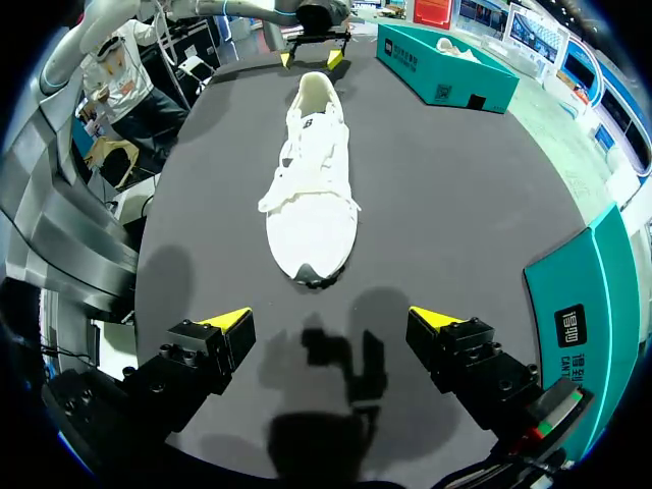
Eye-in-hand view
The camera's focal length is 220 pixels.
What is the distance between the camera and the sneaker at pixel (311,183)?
21.3 cm
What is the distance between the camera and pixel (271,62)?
58.5 cm
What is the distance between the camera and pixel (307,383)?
19.4 cm
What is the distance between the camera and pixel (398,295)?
23.2 cm
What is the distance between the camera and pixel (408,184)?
29.9 cm
